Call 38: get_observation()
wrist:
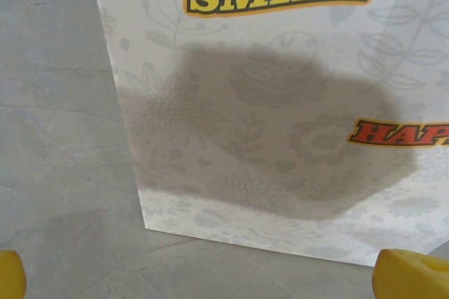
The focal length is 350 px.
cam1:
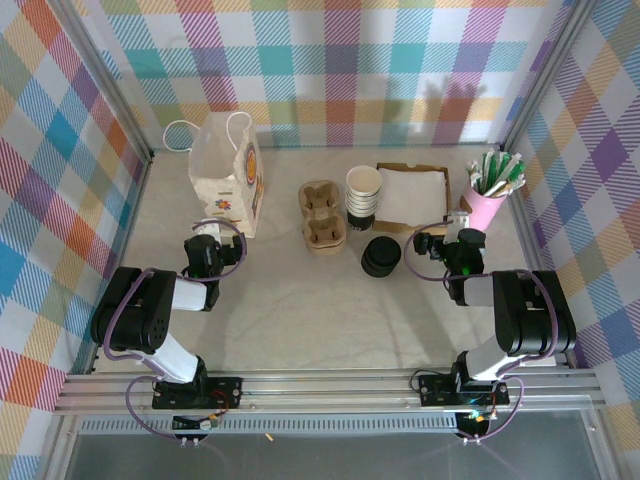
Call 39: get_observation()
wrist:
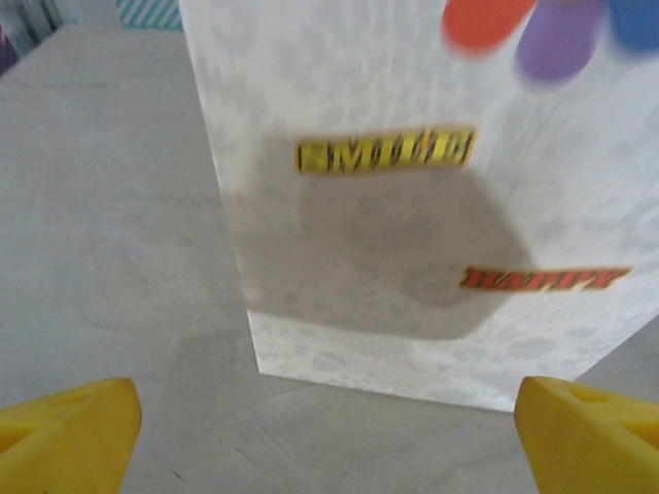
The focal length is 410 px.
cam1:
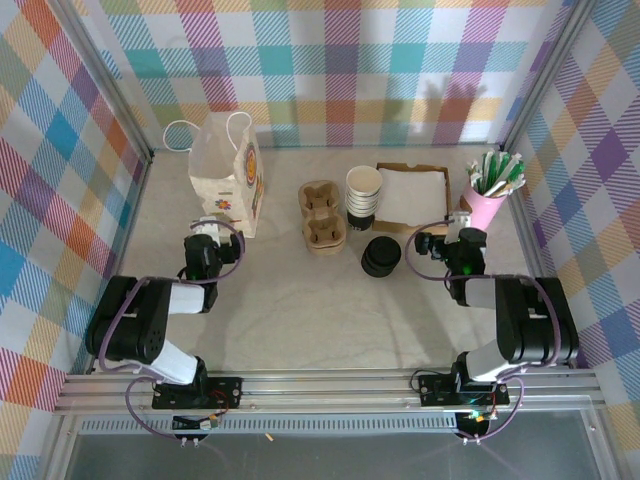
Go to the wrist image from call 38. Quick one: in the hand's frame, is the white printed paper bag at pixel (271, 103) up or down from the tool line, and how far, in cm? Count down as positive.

-4.5

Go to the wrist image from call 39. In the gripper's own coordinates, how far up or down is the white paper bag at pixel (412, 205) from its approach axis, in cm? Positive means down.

-4.4

